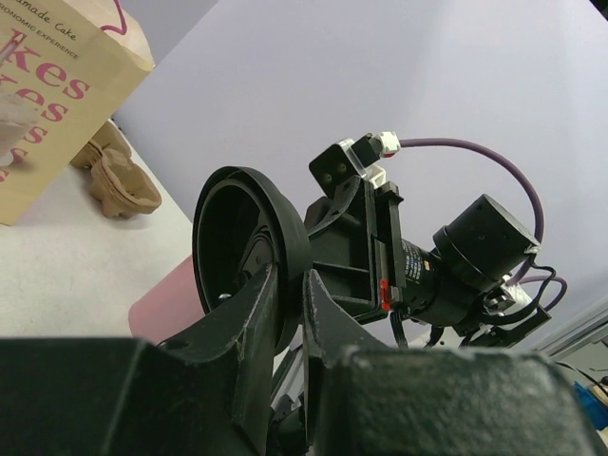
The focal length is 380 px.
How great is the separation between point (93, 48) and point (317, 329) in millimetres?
370

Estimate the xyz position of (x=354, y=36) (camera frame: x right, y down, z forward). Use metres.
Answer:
(0.114, -0.422, 0.801)

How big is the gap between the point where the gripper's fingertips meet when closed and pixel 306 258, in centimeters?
1.3

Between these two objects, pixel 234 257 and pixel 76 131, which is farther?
pixel 76 131

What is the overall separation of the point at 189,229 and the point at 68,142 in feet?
1.415

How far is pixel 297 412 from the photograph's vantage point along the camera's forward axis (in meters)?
0.573

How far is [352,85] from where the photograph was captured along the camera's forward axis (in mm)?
812

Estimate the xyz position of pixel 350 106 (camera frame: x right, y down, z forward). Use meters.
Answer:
(0.105, -0.275, 0.818)

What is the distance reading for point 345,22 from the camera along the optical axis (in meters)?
0.802

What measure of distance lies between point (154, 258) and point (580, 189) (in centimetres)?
84.0

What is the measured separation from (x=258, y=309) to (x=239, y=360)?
3.0cm

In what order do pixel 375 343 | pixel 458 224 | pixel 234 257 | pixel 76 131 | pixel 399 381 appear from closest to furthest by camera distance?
1. pixel 399 381
2. pixel 375 343
3. pixel 234 257
4. pixel 458 224
5. pixel 76 131

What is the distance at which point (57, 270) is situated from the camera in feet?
1.527

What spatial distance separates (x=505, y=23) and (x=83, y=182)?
2.830 ft

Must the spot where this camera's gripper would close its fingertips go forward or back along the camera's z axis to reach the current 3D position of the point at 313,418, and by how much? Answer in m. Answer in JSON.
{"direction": "back", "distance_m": 0.091}

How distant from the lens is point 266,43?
0.839m

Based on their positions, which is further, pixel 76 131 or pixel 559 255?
pixel 559 255

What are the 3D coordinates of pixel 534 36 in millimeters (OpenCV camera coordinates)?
(467, -393, 742)

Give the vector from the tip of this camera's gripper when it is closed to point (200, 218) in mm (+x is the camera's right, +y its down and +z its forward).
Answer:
(-49, -24, 50)

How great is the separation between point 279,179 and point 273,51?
0.286 meters

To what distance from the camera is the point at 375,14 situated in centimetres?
78.9

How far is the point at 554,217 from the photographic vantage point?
0.764 m

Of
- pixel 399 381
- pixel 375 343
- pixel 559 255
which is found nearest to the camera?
pixel 399 381

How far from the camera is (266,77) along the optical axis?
84.7 centimetres

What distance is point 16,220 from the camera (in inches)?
18.24

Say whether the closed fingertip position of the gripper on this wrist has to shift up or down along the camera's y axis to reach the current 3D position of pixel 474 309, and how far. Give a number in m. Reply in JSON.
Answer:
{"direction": "down", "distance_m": 0.049}

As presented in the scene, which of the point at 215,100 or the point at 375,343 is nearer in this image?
the point at 375,343
